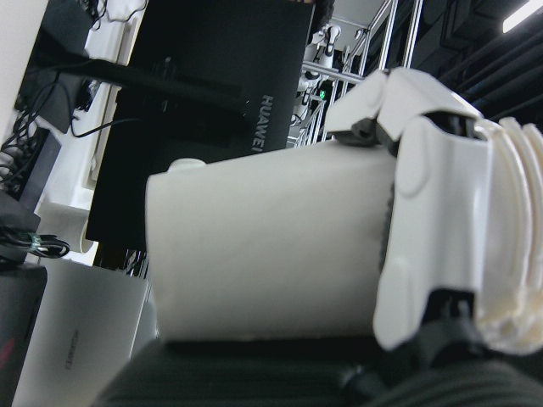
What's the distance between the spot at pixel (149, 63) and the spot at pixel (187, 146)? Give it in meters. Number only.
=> 0.213
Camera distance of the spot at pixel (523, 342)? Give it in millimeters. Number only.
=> 108
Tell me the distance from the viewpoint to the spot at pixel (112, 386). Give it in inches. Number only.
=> 4.0
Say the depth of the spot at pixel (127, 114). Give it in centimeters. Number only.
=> 86.8
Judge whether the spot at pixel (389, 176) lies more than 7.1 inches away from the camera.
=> No.
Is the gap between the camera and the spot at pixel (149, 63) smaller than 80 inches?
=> Yes.
